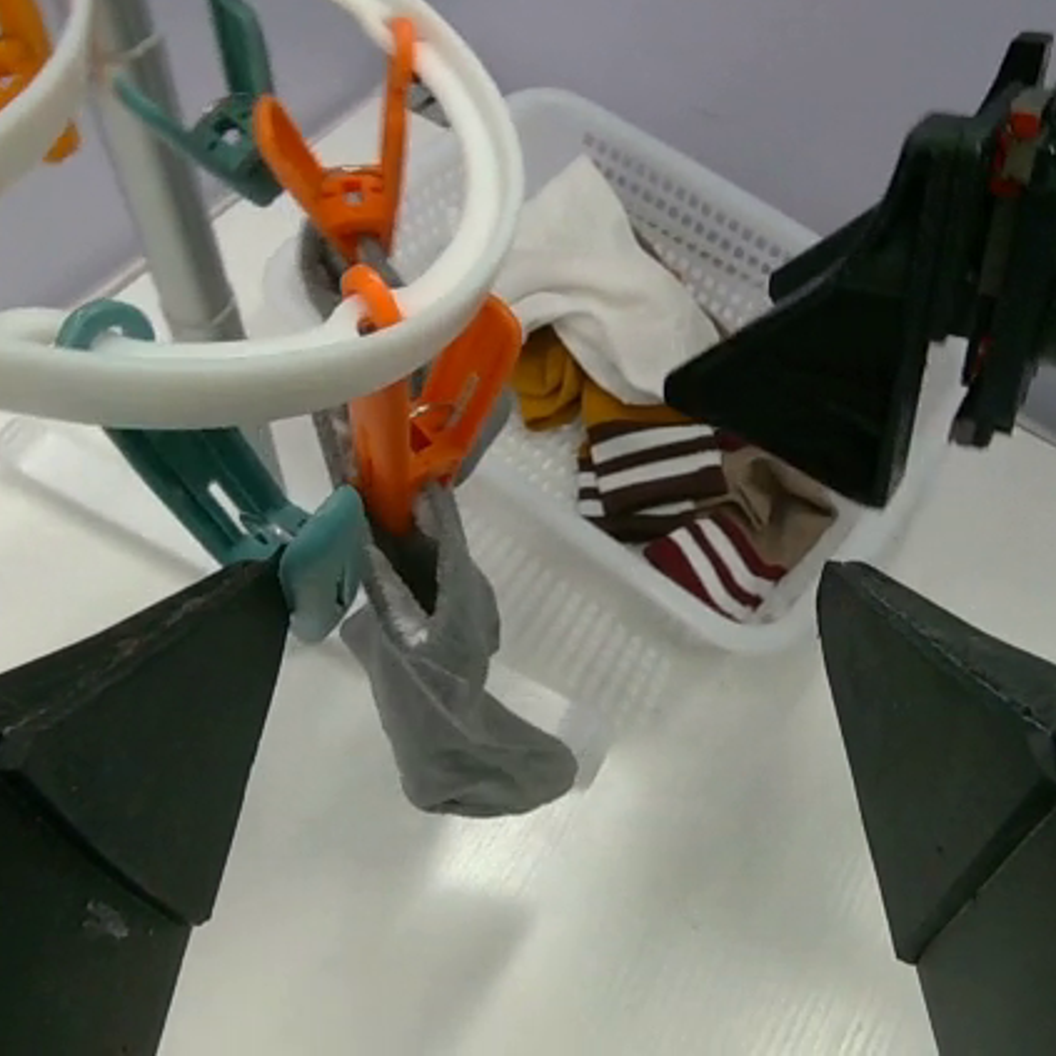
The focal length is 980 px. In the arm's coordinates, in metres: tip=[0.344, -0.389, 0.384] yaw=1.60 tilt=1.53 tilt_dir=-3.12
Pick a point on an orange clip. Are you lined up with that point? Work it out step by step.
Orange clip: pixel (8, 58)
Going straight down, the gripper lands at: (476, 982)
Error right in the image ≈ -0.107 m
Error up in the image ≈ 0.097 m
Image right, in the arm's axes = (cos(yaw), sin(yaw)) = (cos(1.60), sin(1.60)) = (-0.029, 1.000)
Image up, in the arm's axes = (-sin(yaw), cos(yaw)) = (-1.000, -0.029)
Move = error right × image right + error up × image up = -0.107 × (-0.029, 1.000) + 0.097 × (-1.000, -0.029) = (-0.094, -0.110) m
Goal = tip + move = (0.344, -0.389) + (-0.094, -0.110) = (0.250, -0.499) m
Distance to move = √((-0.094)² + (-0.110)²) = 0.145 m
Lined up (within 0.02 m)? 0.145 ≥ 0.02, so no
